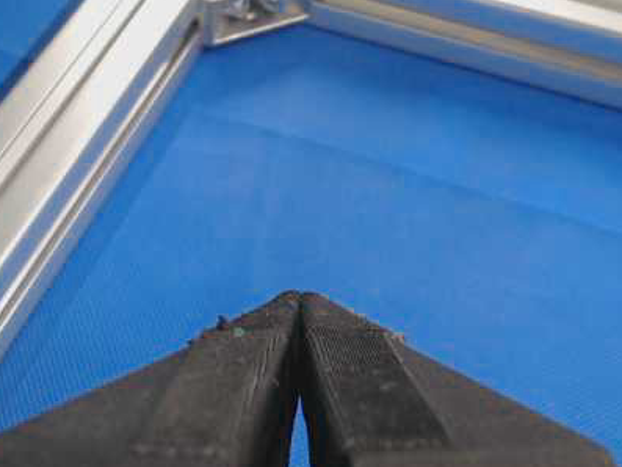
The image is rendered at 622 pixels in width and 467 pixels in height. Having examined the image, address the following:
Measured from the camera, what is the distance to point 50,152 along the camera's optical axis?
0.28 meters

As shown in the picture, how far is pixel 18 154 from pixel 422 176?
120mm

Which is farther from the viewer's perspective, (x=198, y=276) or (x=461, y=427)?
(x=198, y=276)

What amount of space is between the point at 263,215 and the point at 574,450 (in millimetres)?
223

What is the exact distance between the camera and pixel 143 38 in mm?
303

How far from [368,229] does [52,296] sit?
0.303 ft

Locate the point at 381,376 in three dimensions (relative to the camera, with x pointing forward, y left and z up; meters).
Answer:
(0.101, -0.007, -0.015)

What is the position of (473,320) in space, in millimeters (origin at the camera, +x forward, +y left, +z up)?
(275, -45, -24)

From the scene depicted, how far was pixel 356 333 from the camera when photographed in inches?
4.83

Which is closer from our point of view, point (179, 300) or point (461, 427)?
point (461, 427)

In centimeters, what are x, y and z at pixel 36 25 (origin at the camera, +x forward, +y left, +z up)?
(34.1, 9.3, 7.1)

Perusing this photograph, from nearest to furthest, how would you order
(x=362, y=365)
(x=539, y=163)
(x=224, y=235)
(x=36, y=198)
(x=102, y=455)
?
(x=102, y=455), (x=362, y=365), (x=36, y=198), (x=224, y=235), (x=539, y=163)

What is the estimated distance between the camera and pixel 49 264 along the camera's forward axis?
26.9 cm

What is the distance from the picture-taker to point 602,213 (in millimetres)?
305

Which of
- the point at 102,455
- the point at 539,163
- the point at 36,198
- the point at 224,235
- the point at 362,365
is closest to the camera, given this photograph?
the point at 102,455

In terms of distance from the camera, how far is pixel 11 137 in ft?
0.90

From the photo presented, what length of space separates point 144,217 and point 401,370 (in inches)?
7.70

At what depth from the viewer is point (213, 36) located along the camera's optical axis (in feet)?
1.07

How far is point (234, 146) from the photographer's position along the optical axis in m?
0.31

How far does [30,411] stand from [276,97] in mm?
133

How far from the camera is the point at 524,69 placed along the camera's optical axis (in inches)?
13.12

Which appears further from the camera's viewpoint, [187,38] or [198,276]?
[187,38]
